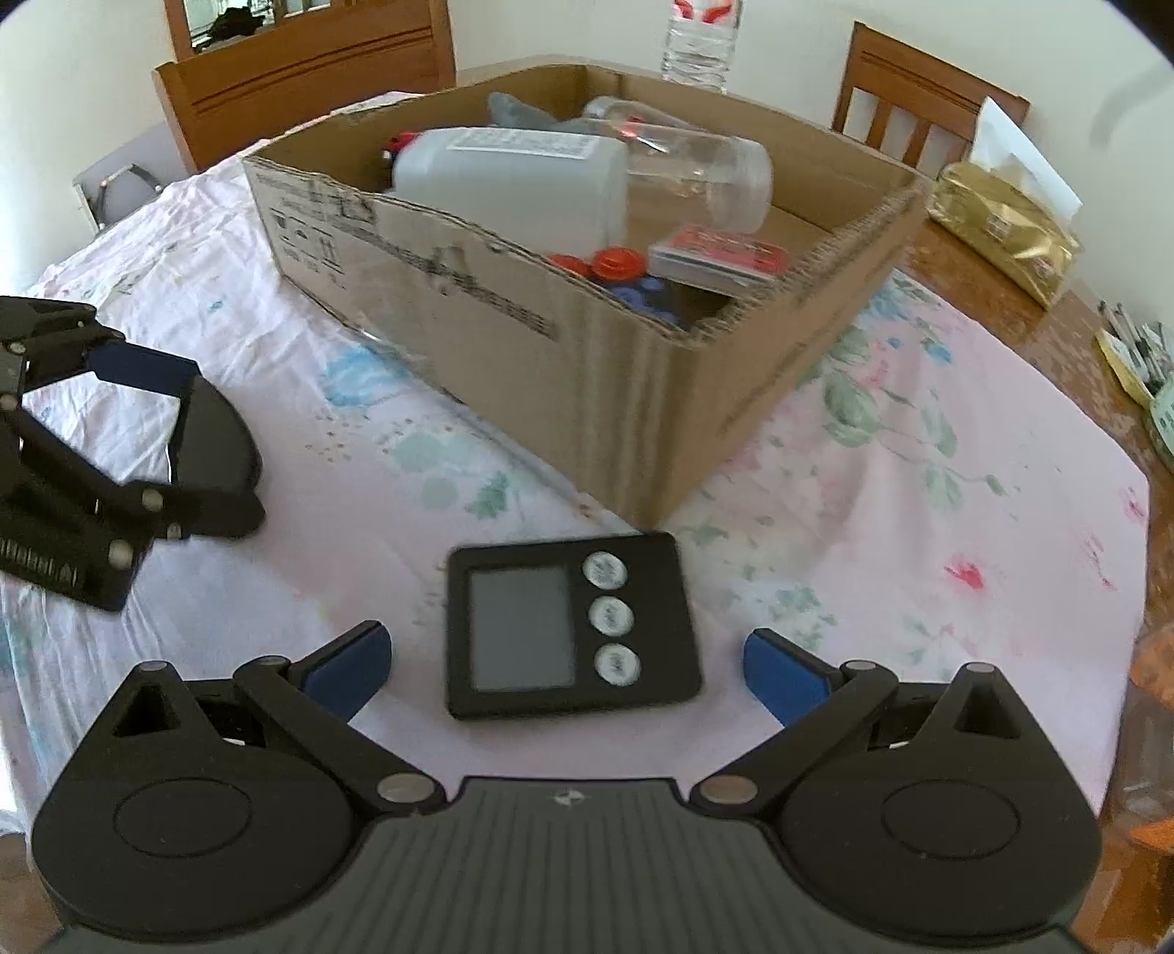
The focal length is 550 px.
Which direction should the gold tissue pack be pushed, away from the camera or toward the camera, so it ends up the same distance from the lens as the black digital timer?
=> toward the camera
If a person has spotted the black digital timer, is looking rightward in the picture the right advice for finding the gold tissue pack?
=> yes
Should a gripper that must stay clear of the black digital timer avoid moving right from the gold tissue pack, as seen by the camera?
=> no
